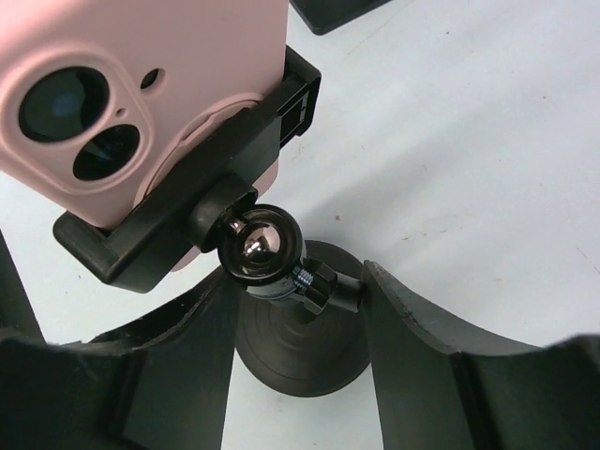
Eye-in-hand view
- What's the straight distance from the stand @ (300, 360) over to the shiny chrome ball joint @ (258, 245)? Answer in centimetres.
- 17.0 centimetres
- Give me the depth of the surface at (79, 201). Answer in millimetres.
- 85 millimetres
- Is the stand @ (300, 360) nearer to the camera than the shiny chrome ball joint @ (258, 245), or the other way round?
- the shiny chrome ball joint
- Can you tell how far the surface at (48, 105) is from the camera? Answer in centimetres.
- 6.4 centimetres
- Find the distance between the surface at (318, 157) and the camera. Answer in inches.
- 12.6 inches
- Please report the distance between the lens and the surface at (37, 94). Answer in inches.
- 2.4 inches
